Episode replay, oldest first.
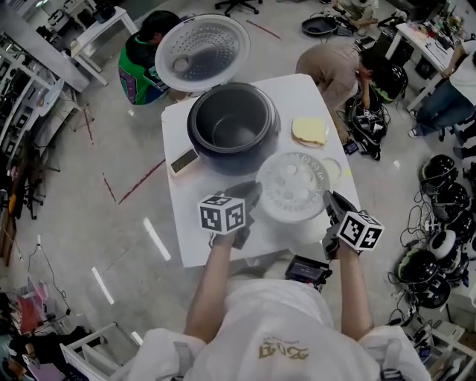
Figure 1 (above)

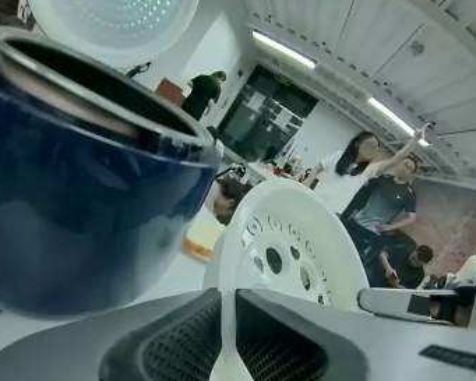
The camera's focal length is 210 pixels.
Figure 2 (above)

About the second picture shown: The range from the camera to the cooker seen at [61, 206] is 91mm.
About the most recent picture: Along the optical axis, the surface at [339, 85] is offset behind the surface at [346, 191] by 2094mm.
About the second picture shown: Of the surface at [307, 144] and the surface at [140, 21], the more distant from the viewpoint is the surface at [307, 144].
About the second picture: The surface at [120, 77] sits 252mm from the camera.
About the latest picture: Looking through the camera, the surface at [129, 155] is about 102mm away.
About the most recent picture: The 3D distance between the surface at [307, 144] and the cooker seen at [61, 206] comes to 5025mm.
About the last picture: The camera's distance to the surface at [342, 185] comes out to 1585mm.
